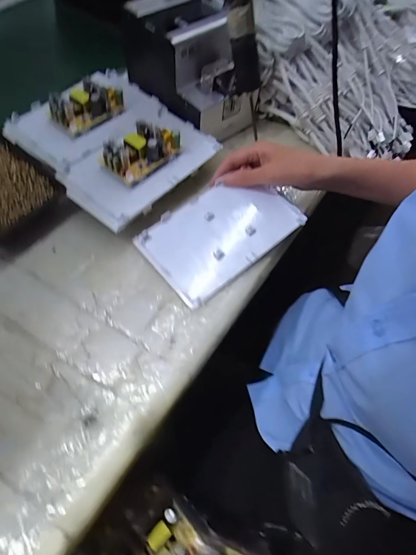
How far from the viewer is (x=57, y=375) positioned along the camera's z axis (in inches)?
14.85

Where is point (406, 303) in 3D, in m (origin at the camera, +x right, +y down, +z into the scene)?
(0.142, 0.019, 0.256)

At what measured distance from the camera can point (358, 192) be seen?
475 mm

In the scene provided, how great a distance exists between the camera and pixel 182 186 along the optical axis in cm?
48.3

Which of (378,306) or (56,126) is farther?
(56,126)

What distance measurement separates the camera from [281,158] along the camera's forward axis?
0.460 metres

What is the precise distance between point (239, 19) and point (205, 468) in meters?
0.633

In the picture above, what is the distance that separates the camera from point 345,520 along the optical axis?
371 millimetres

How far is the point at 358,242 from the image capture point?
2.680ft

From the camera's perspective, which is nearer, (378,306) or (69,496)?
(378,306)

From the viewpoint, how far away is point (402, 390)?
0.251 m

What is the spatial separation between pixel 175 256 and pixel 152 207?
71mm

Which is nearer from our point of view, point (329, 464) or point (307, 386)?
point (329, 464)

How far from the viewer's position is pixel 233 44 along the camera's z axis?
0.459 meters

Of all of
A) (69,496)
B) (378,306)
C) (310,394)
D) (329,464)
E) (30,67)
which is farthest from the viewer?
(30,67)

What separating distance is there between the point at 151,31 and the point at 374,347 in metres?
0.474

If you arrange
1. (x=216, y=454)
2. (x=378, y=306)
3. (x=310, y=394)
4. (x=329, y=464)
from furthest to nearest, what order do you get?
1. (x=216, y=454)
2. (x=310, y=394)
3. (x=329, y=464)
4. (x=378, y=306)

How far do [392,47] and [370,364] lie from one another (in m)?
0.590

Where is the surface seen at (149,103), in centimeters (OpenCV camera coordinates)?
(-8.7, -25.7, 53.0)

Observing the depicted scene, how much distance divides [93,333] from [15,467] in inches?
5.60

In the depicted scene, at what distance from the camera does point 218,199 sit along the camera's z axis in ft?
1.581

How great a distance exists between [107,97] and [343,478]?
575 mm

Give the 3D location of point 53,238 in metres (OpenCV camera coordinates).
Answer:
(-0.198, -0.050, 0.461)
